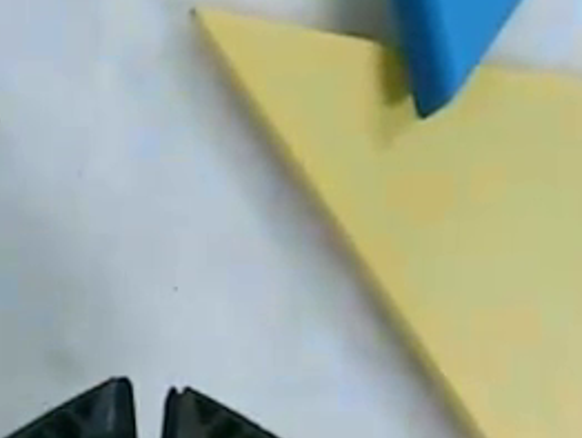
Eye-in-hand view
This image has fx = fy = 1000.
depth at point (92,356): 5.7 inches.
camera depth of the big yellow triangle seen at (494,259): 5.7 inches.
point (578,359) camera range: 5.8 inches.
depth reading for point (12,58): 5.5 inches.
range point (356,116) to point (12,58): 1.9 inches.
